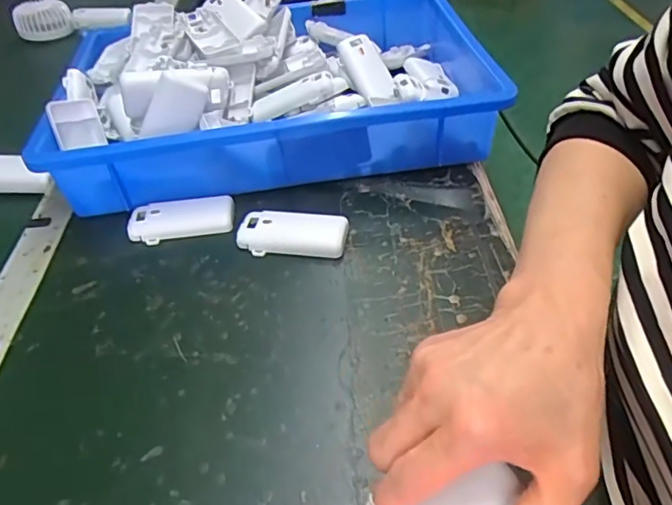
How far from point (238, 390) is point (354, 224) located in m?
0.179

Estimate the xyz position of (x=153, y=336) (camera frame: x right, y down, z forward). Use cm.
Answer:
(-13.7, 6.3, 40.8)

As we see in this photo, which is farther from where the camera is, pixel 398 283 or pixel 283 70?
pixel 283 70

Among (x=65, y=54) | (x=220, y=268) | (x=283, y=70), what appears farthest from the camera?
(x=65, y=54)

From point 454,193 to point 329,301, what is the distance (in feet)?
0.540

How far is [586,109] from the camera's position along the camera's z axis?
0.343 meters

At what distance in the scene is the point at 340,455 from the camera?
328mm

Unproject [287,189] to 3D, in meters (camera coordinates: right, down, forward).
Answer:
(-0.046, -0.060, 0.516)

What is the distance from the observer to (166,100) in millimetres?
486

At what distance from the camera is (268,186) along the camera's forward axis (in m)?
0.514

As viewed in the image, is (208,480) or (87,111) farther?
(87,111)

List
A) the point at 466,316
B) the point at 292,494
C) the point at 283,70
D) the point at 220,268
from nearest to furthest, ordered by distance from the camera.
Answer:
1. the point at 292,494
2. the point at 466,316
3. the point at 220,268
4. the point at 283,70

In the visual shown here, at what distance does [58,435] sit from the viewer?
35.3cm

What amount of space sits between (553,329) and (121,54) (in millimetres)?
572

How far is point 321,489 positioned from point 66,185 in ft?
1.147

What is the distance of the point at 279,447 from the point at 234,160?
10.04 inches

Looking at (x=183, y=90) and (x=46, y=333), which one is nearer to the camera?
(x=46, y=333)

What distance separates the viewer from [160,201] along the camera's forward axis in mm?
505

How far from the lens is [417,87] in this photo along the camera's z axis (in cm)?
49.5

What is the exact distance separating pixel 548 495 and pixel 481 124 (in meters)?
0.347

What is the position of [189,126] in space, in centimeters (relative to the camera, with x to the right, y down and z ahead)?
(-13.9, -12.0, 51.0)

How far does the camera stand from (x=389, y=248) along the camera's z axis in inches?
17.92

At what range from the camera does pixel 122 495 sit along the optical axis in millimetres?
322
